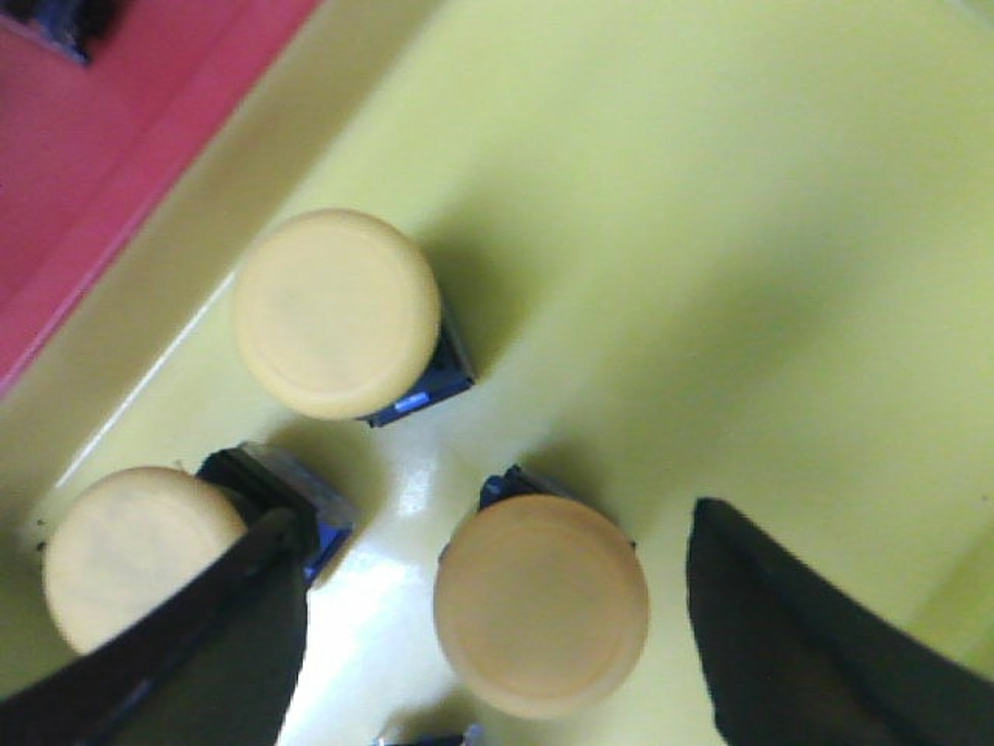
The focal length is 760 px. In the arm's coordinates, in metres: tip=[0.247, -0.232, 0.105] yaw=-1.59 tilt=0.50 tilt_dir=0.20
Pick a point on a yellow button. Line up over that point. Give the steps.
Yellow button: at (336, 291)
Spot straight below the gripper: (524, 547)
Gap right in the picture: about -0.032 m
Gap up in the picture: about 0.046 m
Picture right, in the arm's axes = (cos(yaw), sin(yaw)) = (cos(-1.59), sin(-1.59)) = (-0.019, -1.000)
Picture up, in the arm's axes = (-sin(yaw), cos(yaw)) = (1.000, -0.019)
Move = gap right * picture right + gap up * picture up = -0.032 * (-0.019, -1.000) + 0.046 * (1.000, -0.019) = (0.047, 0.031) m
Goal = tip + move = (0.247, -0.232) + (0.047, 0.031) = (0.294, -0.201) m
Length of the move = sqrt(0.047^2 + 0.031^2) = 0.056 m
Lined up before the move (within 0.02 m)? 0.056 >= 0.02, so no
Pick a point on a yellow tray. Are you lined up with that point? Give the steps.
Yellow tray: at (702, 221)
Spot straight below the gripper: (524, 547)
Gap right in the picture: about 0.043 m
Gap up in the picture: about 0.079 m
Picture right, in the arm's axes = (cos(yaw), sin(yaw)) = (cos(-1.59), sin(-1.59)) = (-0.019, -1.000)
Picture up, in the arm's axes = (-sin(yaw), cos(yaw)) = (1.000, -0.019)
Move = gap right * picture right + gap up * picture up = 0.043 * (-0.019, -1.000) + 0.079 * (1.000, -0.019) = (0.078, -0.045) m
Goal = tip + move = (0.247, -0.232) + (0.078, -0.045) = (0.325, -0.277) m
Length of the move = sqrt(0.078^2 + (-0.045)^2) = 0.090 m
Lined up (within 0.02 m)? 0.090 >= 0.02, so no
